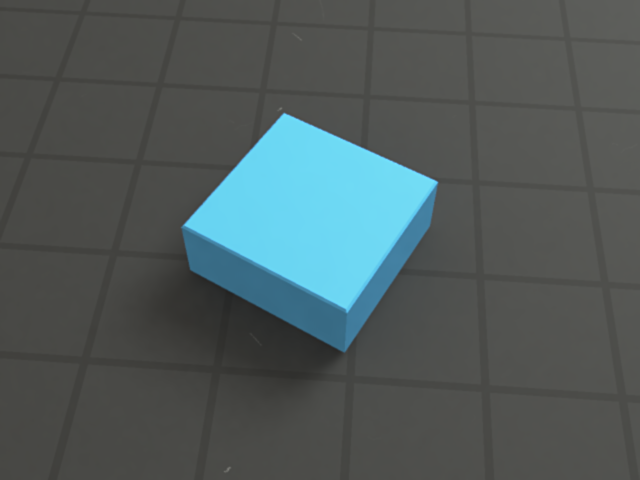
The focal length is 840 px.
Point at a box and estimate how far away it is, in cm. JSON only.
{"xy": [310, 229], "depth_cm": 28.3}
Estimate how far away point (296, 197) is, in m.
0.29
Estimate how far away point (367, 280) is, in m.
0.27
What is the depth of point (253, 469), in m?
0.26
